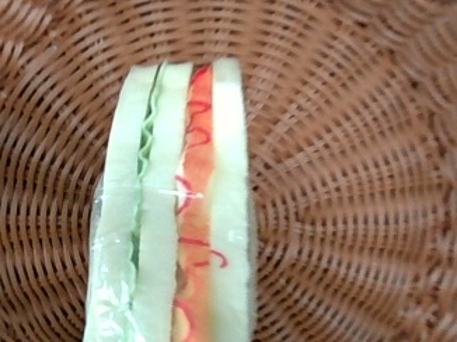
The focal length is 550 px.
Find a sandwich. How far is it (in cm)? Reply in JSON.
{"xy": [170, 262], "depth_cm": 15.7}
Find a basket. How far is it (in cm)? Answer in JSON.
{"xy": [415, 191], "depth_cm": 24.9}
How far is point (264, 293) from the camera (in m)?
0.26
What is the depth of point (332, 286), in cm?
25.7
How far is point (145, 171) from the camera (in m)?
0.17
